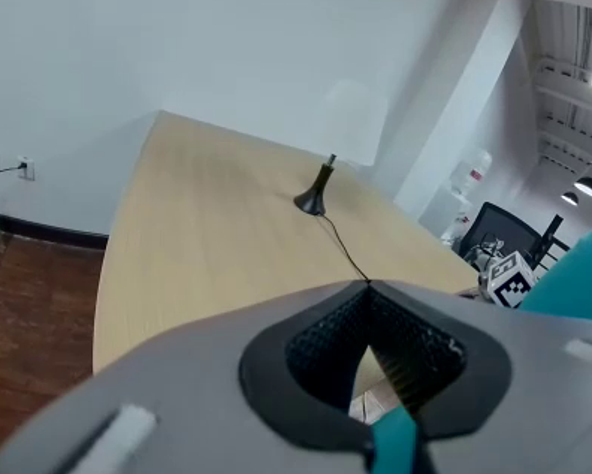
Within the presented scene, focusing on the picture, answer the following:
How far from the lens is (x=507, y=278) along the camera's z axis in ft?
0.859

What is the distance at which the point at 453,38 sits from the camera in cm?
86.7

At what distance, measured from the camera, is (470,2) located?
0.678m

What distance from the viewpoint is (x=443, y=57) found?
0.964 meters

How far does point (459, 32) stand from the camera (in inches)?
32.41
